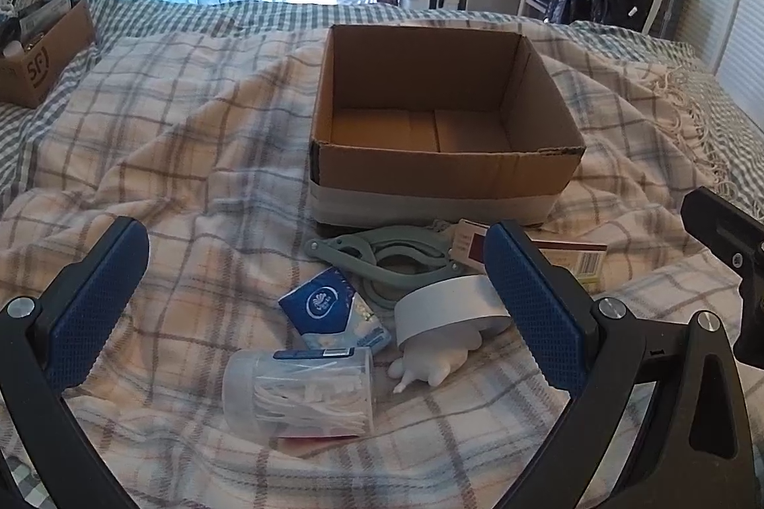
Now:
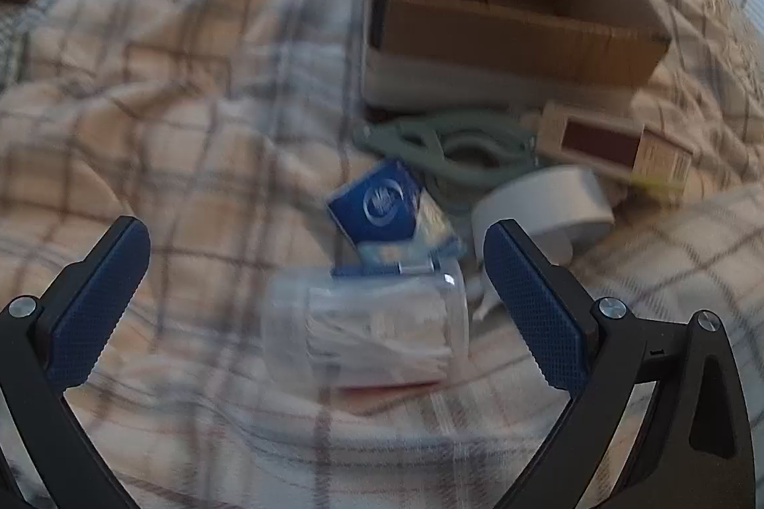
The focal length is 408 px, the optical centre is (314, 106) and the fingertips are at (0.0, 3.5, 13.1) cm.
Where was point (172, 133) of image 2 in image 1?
[159, 242]
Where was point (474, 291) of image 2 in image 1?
[396, 371]
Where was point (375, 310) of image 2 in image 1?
[308, 383]
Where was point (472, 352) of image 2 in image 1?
[389, 415]
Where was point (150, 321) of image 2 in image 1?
[143, 388]
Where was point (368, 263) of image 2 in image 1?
[310, 348]
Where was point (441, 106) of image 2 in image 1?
[376, 223]
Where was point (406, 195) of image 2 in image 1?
[341, 298]
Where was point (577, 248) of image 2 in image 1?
[485, 336]
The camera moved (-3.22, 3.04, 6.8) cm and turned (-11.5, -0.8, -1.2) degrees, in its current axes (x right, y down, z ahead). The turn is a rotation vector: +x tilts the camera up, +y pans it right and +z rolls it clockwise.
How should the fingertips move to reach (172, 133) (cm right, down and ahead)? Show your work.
In image 1: (159, 242)
Lens distortion: too large to triangulate
Depth by eye ≈ 27.4 cm
Right of the camera ≈ -9.9 cm
Down from the camera ≈ 1.9 cm
Offset = (right, down, depth) − fingertips = (-9.9, 1.9, 27.4) − (0.0, 3.5, 13.1) = (-9.9, -1.6, 14.3) cm
Between the fingers? no
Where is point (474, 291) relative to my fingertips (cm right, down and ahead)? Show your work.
In image 1: (396, 371)
Lens distortion: too large to triangulate
Depth by eye ≈ 19.8 cm
Right of the camera ≈ 9.0 cm
Down from the camera ≈ 10.3 cm
Offset = (right, down, depth) − fingertips = (9.0, 10.3, 19.8) − (0.0, 3.5, 13.1) = (9.0, 6.8, 6.7) cm
Between the fingers? no
